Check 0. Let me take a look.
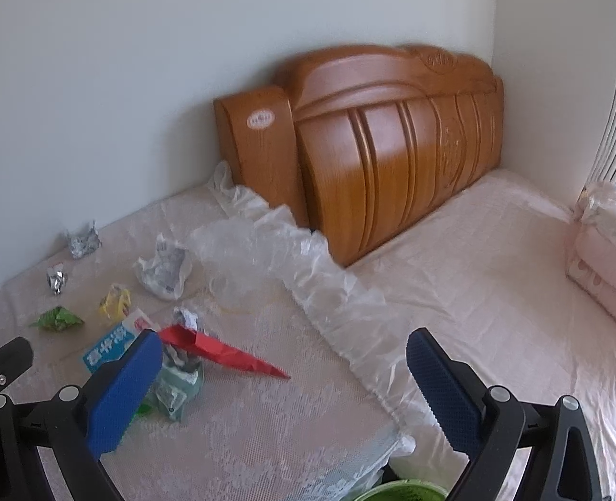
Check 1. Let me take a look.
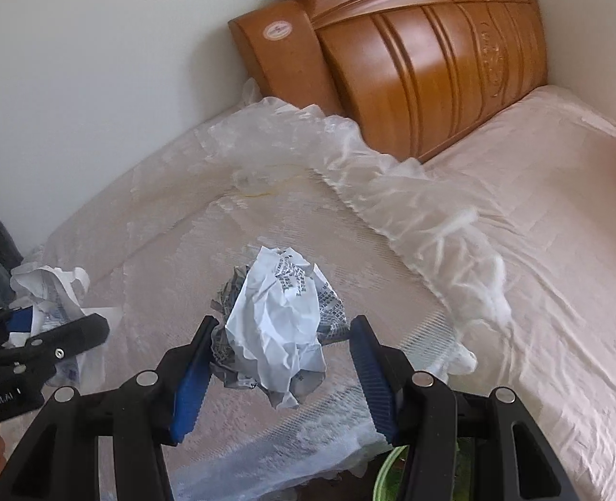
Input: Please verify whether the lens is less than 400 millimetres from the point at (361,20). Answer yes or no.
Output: No
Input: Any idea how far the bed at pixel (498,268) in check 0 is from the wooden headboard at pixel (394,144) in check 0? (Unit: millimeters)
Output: 545 millimetres
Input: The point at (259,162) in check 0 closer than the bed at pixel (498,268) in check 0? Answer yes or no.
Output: Yes
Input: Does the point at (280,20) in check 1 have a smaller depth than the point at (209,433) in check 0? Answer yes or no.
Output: No
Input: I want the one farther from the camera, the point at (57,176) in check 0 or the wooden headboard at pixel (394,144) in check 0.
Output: The wooden headboard at pixel (394,144) in check 0
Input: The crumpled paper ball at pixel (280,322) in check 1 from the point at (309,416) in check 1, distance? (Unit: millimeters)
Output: 156 millimetres
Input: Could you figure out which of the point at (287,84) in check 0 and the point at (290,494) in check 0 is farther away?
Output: The point at (287,84) in check 0
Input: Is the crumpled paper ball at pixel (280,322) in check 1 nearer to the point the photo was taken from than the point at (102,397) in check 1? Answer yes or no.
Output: No
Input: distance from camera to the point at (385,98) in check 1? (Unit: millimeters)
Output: 580 millimetres
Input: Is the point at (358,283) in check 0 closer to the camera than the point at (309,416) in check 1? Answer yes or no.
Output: No
